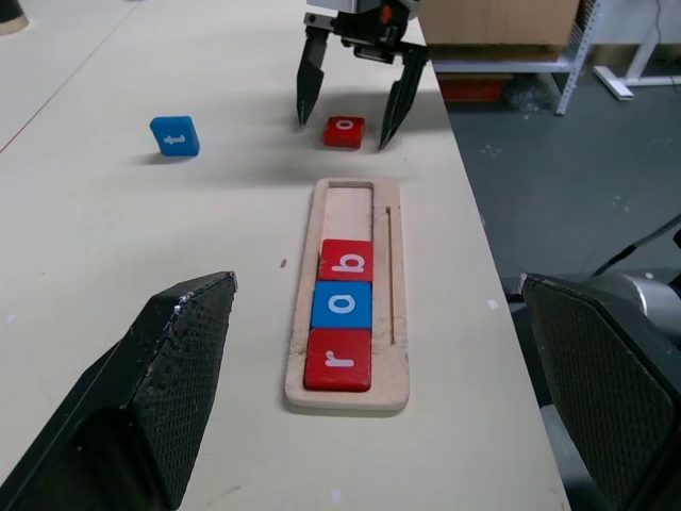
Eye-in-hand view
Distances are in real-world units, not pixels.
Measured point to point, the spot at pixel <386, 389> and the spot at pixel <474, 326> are 6.3 centimetres apart.
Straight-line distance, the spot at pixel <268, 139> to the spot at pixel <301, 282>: 16.1 centimetres.
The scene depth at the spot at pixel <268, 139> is 35.4 centimetres.
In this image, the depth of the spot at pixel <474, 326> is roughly 22.9 centimetres.
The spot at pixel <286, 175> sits 32.0 centimetres from the camera.
